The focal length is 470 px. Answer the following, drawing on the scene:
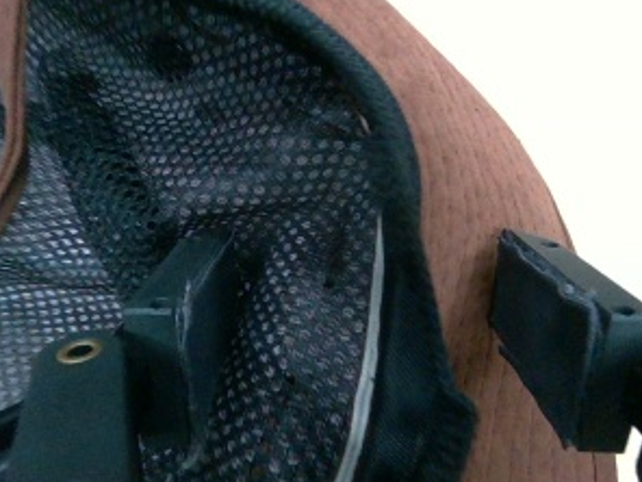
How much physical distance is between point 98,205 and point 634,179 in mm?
187

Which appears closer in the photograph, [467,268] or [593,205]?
[467,268]

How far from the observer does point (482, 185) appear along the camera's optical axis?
4.25 inches

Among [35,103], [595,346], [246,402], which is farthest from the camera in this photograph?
[35,103]

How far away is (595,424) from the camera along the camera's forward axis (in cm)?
7.4

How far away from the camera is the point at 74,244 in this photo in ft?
0.455

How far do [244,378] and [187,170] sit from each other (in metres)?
0.057

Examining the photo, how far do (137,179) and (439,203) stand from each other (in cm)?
8.2

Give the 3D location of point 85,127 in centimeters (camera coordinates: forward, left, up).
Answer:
(13.6, 6.8, 3.3)

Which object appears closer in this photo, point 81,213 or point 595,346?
point 595,346

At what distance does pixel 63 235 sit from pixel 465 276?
11.5 centimetres

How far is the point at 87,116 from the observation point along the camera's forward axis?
135mm

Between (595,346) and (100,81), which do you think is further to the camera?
(100,81)

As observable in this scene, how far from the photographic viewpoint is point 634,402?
0.071 metres

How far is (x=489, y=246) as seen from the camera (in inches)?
4.18

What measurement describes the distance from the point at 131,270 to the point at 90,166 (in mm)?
34

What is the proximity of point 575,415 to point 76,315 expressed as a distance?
12.6cm

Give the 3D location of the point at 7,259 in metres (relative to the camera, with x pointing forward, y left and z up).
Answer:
(0.144, 0.096, -0.006)

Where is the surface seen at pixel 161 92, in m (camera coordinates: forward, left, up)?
(0.126, 0.043, 0.040)

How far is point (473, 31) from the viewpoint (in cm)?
19.6

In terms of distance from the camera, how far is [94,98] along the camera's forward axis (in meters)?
0.134

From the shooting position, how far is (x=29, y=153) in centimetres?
14.5

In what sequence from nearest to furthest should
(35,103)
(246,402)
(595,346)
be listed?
(595,346) < (246,402) < (35,103)
